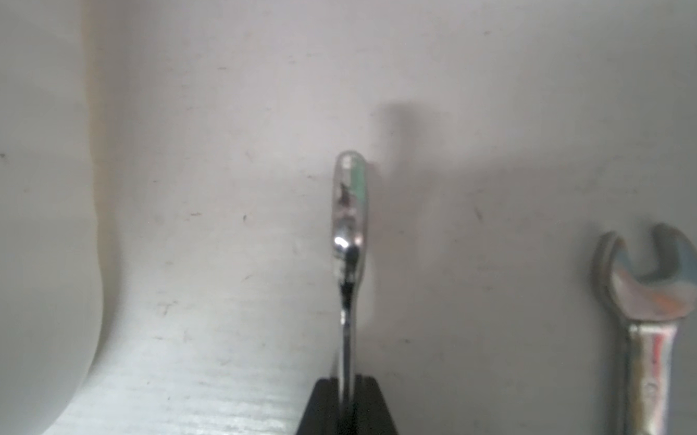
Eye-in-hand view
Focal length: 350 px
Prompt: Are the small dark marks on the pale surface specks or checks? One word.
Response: Specks

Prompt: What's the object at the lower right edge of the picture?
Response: It's an open-ended wrench.

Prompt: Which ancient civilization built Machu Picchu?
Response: The Inca

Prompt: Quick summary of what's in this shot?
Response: A dark gripper holds a slim shiny metal tool upright in the frame over a scuffed pale surface, with an open-ended wrench at the right and a smooth white object at the left.

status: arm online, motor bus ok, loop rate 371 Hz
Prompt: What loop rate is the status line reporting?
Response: The loop rate is 371 Hz.

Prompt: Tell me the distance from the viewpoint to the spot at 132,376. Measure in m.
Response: 0.101

